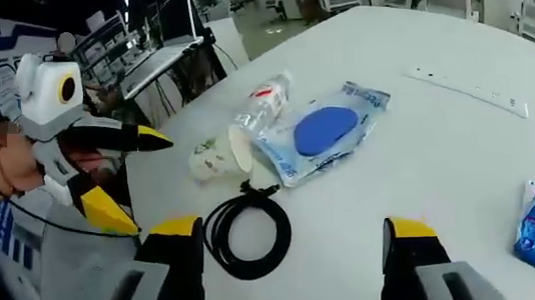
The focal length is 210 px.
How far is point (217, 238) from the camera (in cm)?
22.1
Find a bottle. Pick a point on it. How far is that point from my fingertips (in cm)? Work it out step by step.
Where the fingertips would meet: pixel (306, 211), depth ≈ 12.8 cm
Bottle: pixel (264, 104), depth ≈ 34.7 cm
Forward = object depth - fingertip depth = 34.7 - 12.8 = 21.9 cm
Right of the fingertips ≈ -5.0 cm
Down from the fingertips ≈ -9.0 cm
Straight-line distance = sqrt(forward^2 + right^2 + down^2) = sqrt(21.9^2 + (-5.0)^2 + (-9.0)^2) = 24.2 cm
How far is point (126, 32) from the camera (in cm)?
323.2
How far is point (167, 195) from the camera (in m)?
0.309
